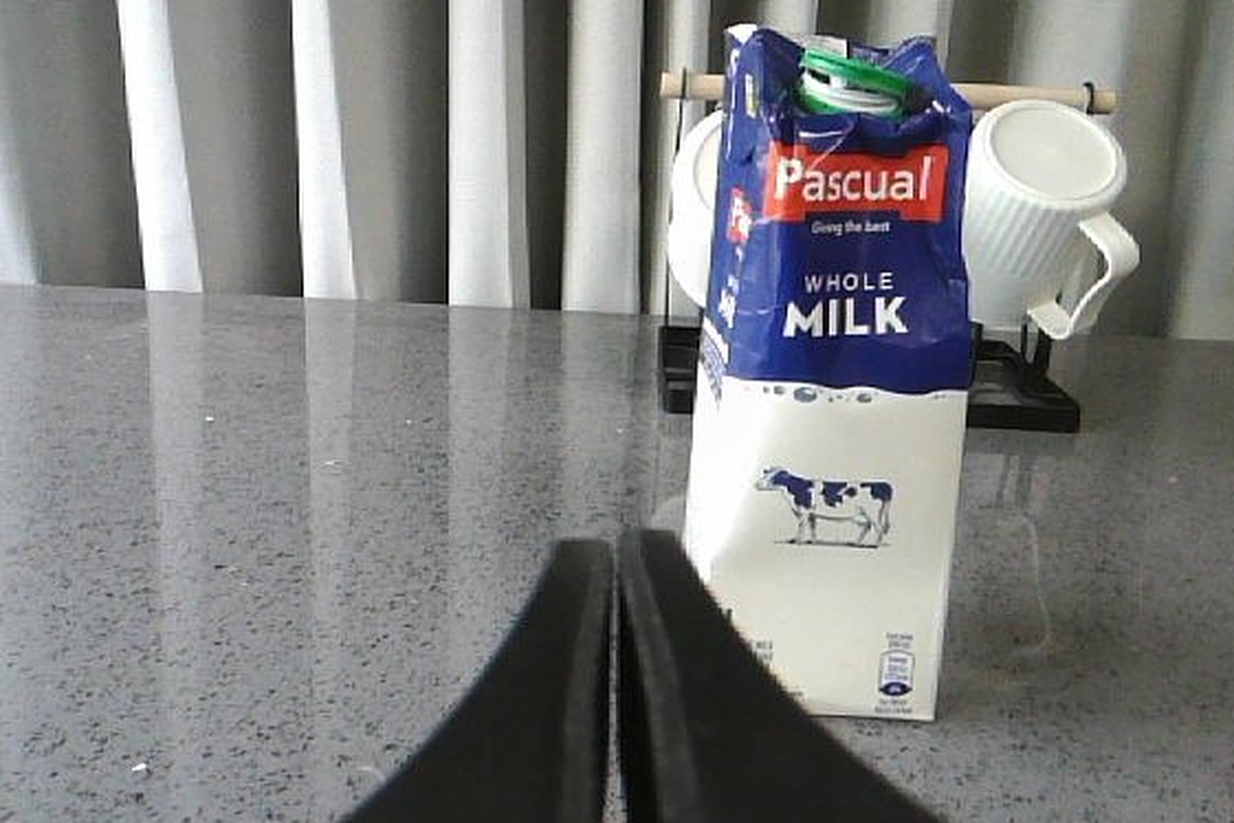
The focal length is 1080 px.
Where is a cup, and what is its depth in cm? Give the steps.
Location: (1045, 174)
Edges: (1051, 104), (1051, 337)
Apparent size = 337 - 104 = 233 px
Real size ≈ 11.9 cm
Depth = focal length * real size / apparent size = 1080 * 11.9 / 233 = 55.2 cm
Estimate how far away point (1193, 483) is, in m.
0.524
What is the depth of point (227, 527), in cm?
43.7
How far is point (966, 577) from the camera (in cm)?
42.2
